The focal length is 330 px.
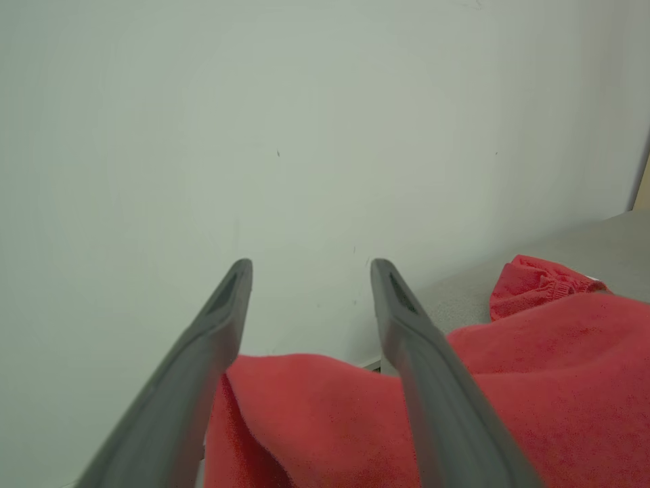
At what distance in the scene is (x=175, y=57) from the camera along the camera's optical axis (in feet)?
1.42

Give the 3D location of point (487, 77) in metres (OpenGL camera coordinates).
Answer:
(0.357, 0.364, -0.730)

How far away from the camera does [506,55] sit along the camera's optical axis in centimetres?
73.4

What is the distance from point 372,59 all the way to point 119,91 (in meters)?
0.41

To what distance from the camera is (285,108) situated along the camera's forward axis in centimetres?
53.4

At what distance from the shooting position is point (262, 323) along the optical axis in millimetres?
631

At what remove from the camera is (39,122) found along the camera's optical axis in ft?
1.24

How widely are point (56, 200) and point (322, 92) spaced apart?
0.43 meters

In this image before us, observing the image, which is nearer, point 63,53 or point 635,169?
point 63,53

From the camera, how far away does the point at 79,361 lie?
0.48 m

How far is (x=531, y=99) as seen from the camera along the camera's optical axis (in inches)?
32.70

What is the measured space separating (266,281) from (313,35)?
419mm

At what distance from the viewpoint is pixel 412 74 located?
2.084 feet

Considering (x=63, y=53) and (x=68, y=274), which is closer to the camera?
(x=63, y=53)

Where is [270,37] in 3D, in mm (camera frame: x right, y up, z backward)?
(-80, 308, -488)

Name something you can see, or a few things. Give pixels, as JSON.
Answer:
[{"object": "cloth", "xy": [314, 406]}]

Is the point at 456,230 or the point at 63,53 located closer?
the point at 63,53

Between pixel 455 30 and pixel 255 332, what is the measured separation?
70.4cm
